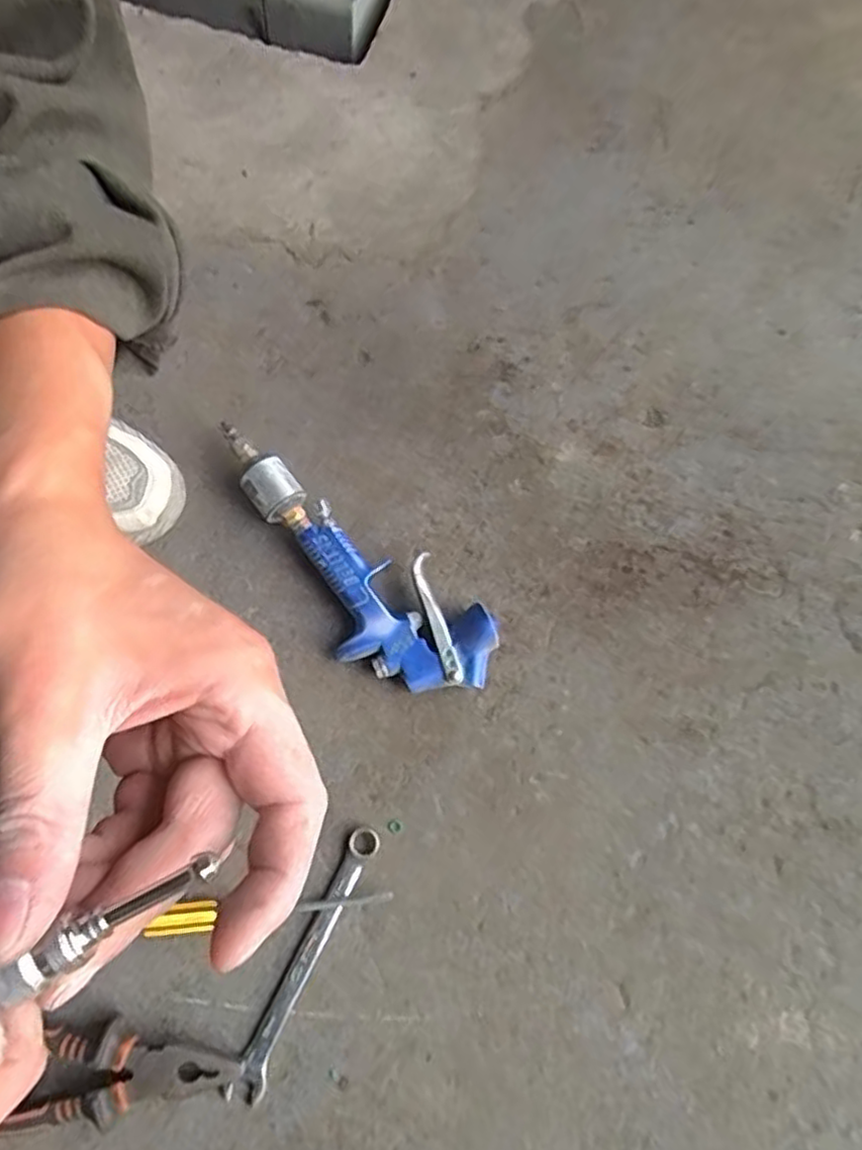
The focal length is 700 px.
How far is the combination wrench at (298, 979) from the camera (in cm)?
47.5
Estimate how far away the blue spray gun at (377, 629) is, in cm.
54.8
